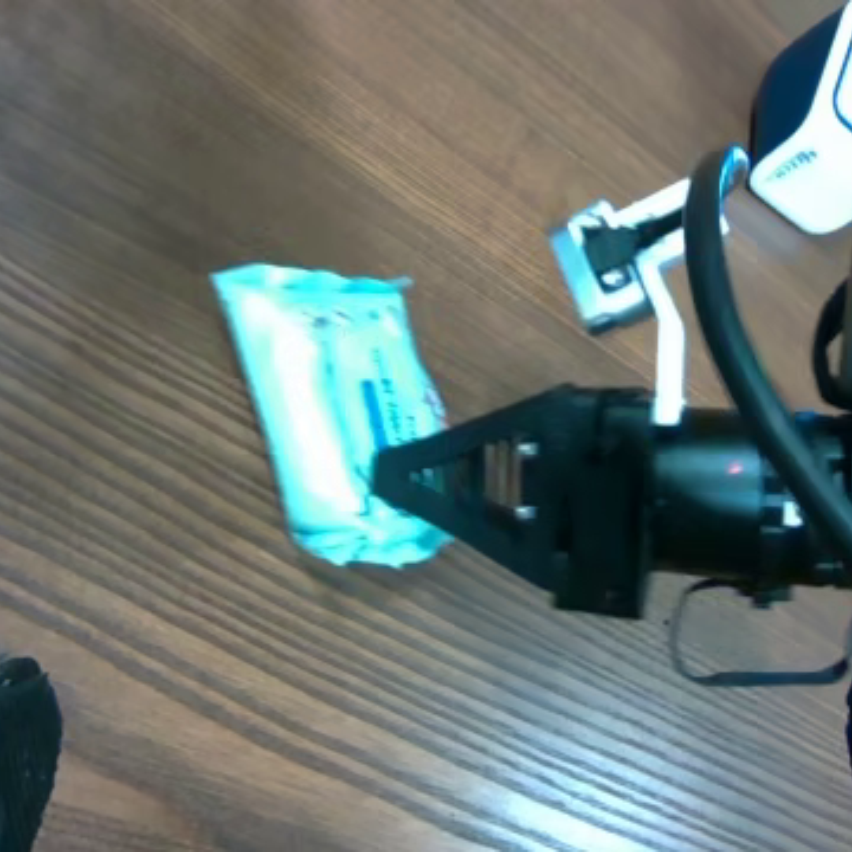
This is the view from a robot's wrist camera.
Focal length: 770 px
> Would you say the teal wipes pack is left or right of the gripper?
left
> How far must the end effector move forward until its tips are level with the teal wipes pack, in centimetres? Number only.
19.1
